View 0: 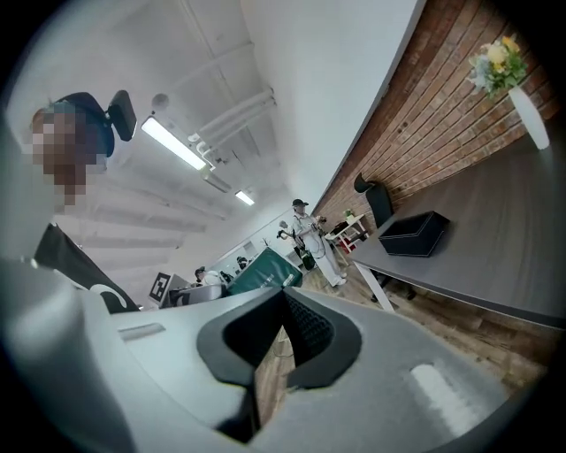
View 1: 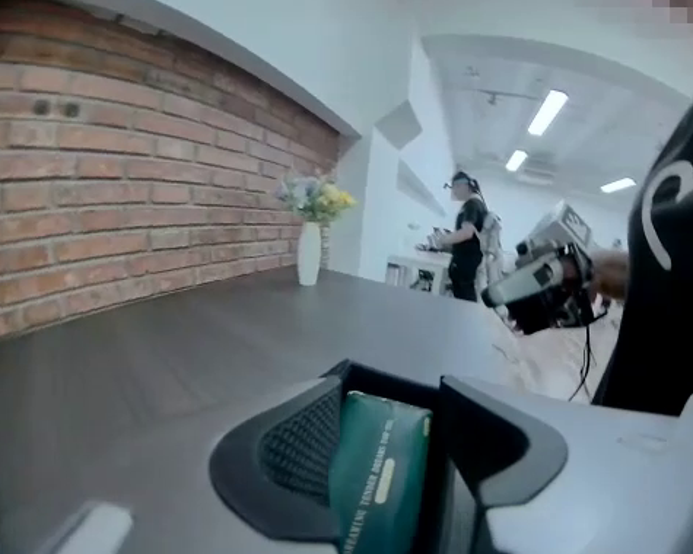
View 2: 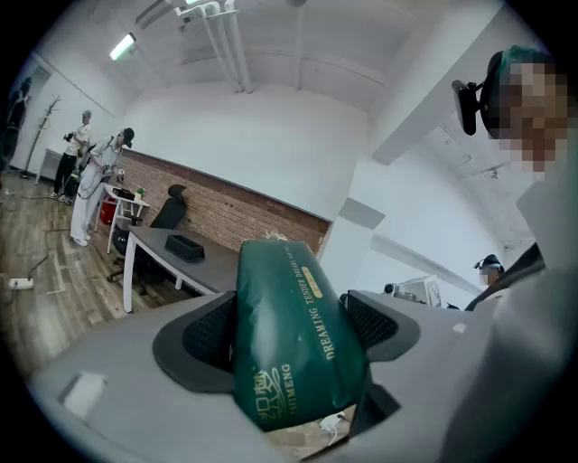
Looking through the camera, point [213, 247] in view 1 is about 65 centimeters away.
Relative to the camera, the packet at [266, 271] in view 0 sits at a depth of 17 centimeters.
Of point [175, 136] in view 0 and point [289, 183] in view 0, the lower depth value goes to point [175, 136] in view 0.
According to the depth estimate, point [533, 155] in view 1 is 307 centimeters from the camera.
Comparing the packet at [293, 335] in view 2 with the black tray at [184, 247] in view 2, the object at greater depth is the black tray.
